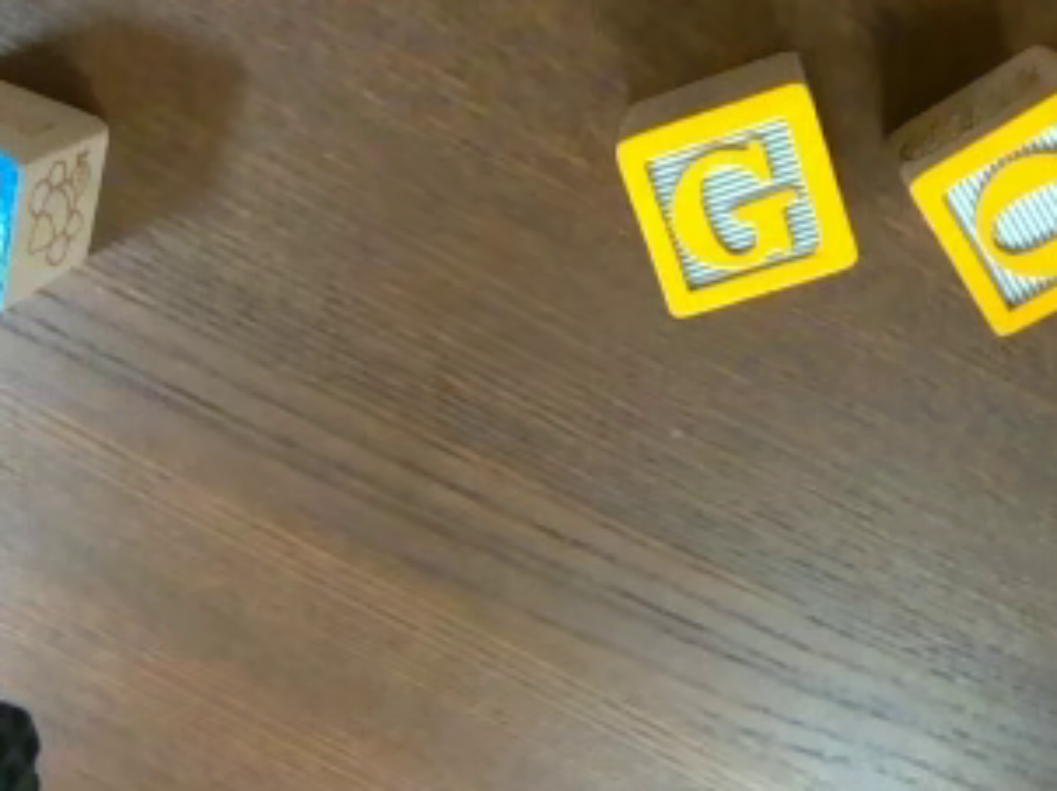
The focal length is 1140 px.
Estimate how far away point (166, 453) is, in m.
0.240
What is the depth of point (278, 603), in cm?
25.2
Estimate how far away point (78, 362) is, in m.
0.235
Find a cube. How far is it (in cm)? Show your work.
Position in the image: (726, 166)
Edge pixels: (638, 220), (827, 157)
Size in the image = sqrt((827 - 638)**2 + (220 - 157)**2) = 199 px
True size ~ 3.0 cm
Depth = focal length * true size / size in the image = 1140 * 3.0 / 199 = 17.2 cm
